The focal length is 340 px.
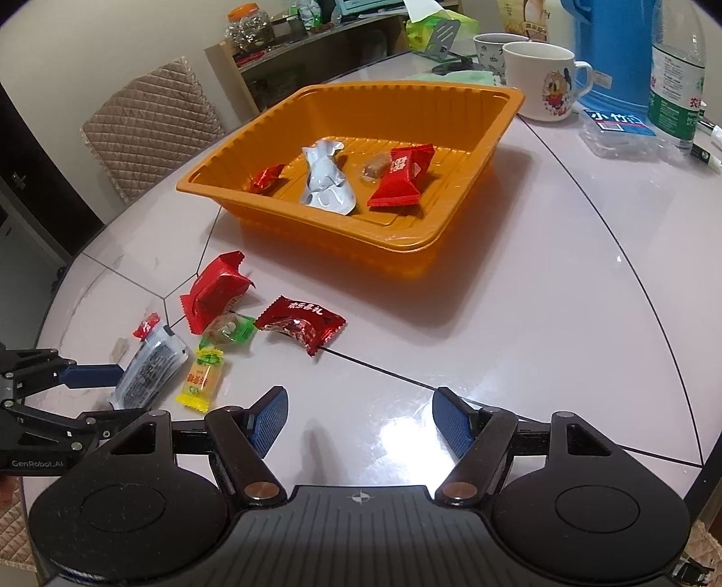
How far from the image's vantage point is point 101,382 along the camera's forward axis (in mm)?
206

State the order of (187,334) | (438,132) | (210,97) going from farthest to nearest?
(210,97) > (438,132) > (187,334)

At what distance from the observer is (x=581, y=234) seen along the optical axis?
211 millimetres

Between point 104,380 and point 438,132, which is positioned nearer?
point 104,380

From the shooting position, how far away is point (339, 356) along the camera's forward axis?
211mm

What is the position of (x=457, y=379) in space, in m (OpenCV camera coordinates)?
(0.054, 0.038, 0.183)

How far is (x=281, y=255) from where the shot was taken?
0.28 meters

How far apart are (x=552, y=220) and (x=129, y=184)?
3.996 ft

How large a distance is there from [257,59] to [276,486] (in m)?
1.07

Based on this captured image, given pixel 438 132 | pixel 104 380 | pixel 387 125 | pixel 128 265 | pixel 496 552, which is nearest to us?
pixel 496 552

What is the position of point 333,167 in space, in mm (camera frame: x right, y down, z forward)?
(-26, -133, 289)

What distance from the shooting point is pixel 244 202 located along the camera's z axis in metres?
0.22

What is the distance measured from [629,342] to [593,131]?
0.23 metres

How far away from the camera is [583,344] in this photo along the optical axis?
0.17 m

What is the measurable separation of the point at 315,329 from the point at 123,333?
235 millimetres

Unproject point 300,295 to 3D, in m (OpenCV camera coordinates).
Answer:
(-0.046, -0.013, 0.249)

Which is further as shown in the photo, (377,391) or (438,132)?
(438,132)

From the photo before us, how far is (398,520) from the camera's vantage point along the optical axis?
0.163 ft

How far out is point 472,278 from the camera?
0.22 metres

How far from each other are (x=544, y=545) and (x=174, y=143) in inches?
49.10

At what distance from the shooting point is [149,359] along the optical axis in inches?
8.52

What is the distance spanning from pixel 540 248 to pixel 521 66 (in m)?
0.22

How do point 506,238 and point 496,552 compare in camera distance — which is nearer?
point 496,552
